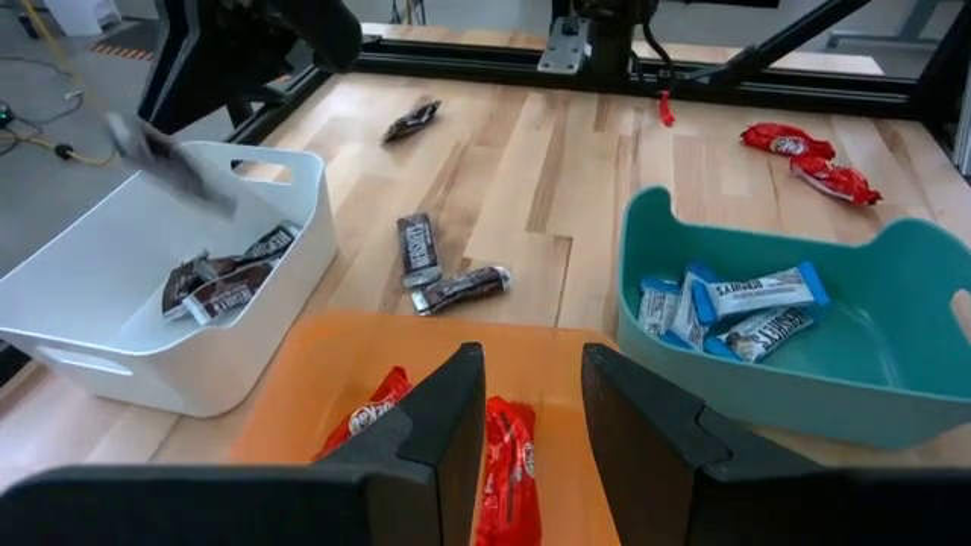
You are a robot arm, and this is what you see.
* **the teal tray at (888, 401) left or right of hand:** Right.
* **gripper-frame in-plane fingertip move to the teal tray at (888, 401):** Right 18.1 cm / down 8.0 cm.
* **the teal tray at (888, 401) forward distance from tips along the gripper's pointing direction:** 10.4 cm.
